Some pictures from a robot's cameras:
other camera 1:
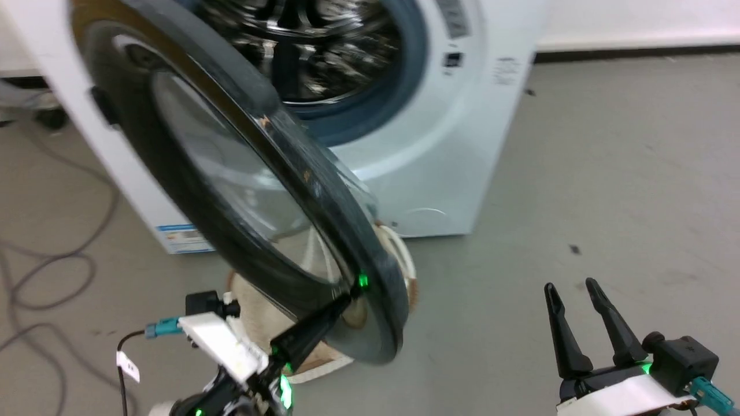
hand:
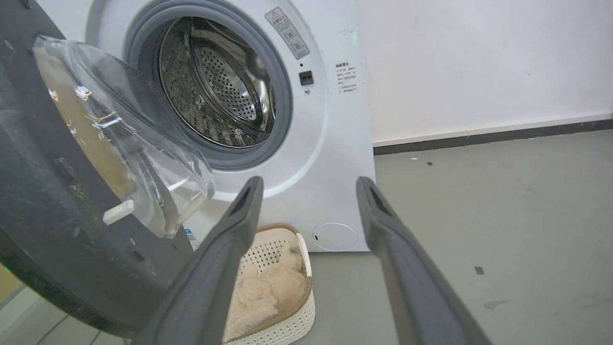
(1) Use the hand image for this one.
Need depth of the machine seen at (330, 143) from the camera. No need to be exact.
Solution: 45 cm
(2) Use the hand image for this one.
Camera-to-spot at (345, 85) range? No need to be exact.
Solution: 38 cm
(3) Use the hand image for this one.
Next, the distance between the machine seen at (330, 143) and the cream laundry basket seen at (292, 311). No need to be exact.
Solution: 31 cm
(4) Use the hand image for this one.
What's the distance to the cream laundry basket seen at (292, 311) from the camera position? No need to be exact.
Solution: 41 cm
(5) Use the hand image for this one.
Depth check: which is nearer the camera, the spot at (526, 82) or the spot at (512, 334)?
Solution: the spot at (512, 334)
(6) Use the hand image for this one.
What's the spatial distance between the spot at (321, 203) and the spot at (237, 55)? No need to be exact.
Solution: 57 cm
